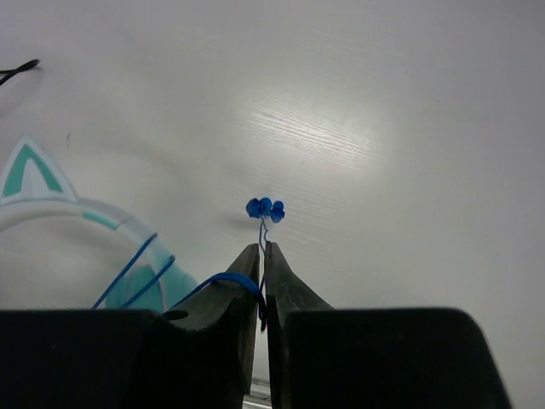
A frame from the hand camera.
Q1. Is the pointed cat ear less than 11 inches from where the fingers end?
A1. yep

